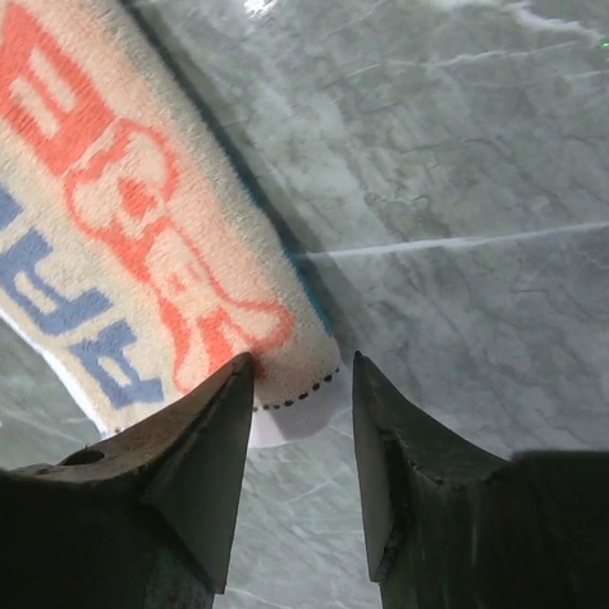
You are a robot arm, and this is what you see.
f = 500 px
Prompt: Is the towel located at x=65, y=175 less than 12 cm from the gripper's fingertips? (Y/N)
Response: Y

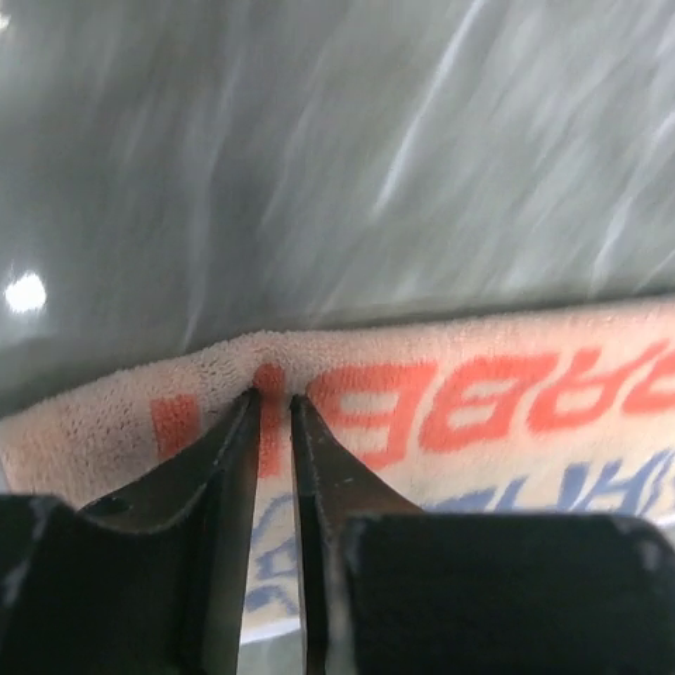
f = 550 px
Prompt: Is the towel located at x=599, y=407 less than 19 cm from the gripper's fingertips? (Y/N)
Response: Y

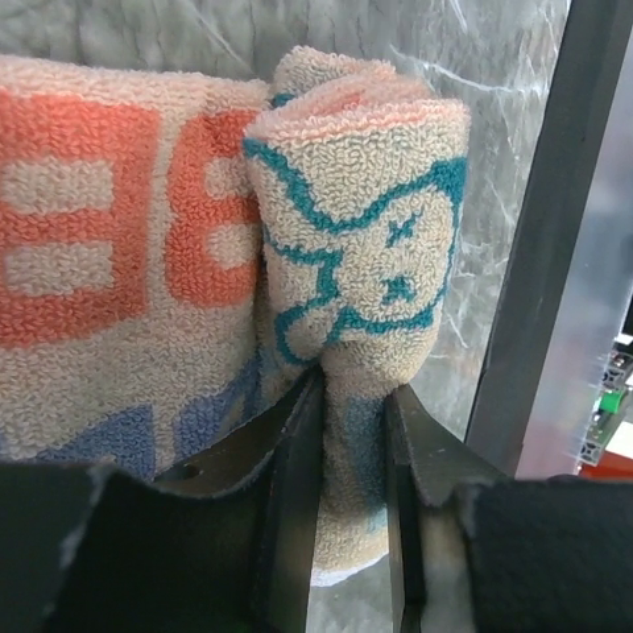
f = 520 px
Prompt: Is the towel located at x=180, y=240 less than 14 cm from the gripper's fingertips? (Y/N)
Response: Y

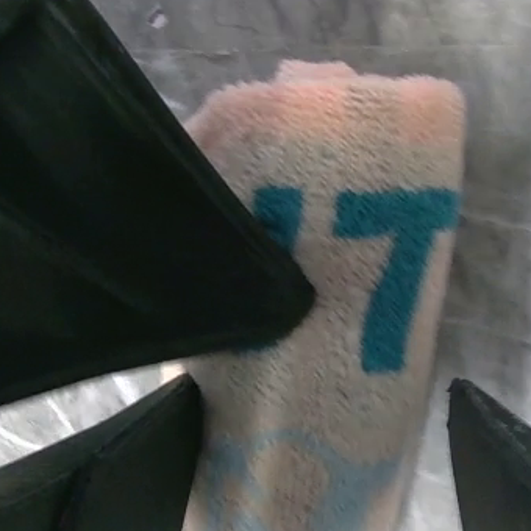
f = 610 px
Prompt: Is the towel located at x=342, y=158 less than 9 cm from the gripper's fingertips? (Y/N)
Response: Y

